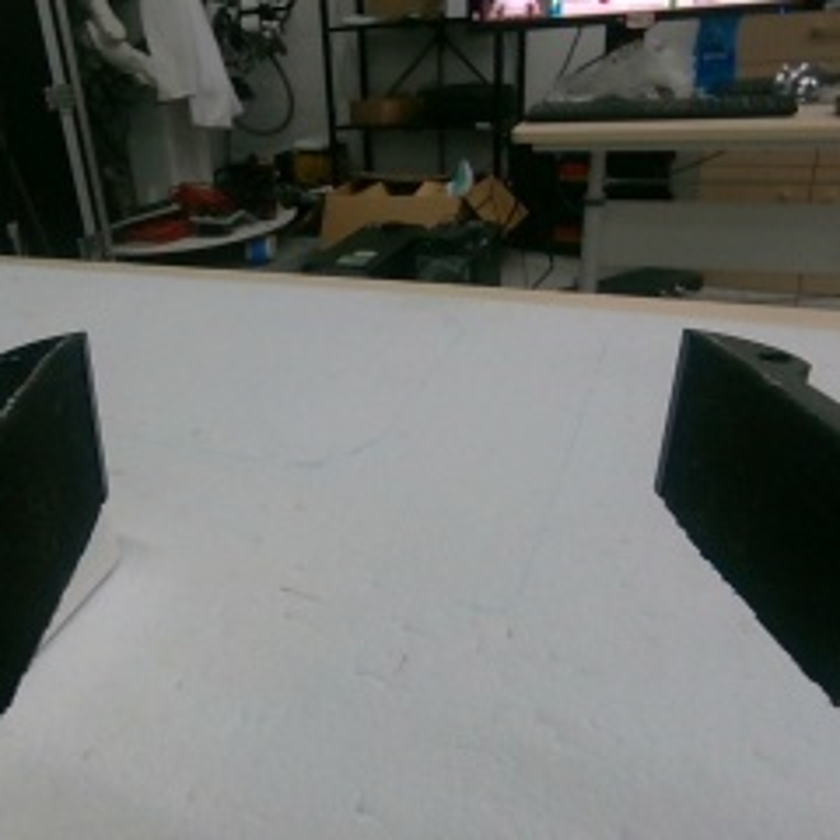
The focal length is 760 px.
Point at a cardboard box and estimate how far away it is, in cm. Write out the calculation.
Position in the image: (379, 201)
Opposite edges: (324, 213), (509, 196)
Size in pixels = sqrt((509 - 324)**2 + (213 - 196)**2) = 186 px
True size ~ 68.1 cm
Depth = focal length * true size / size in pixels = 760 * 68.1 / 186 = 278.3 cm
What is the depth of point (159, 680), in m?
0.20
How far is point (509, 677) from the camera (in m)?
0.19
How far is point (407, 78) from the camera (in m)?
3.39
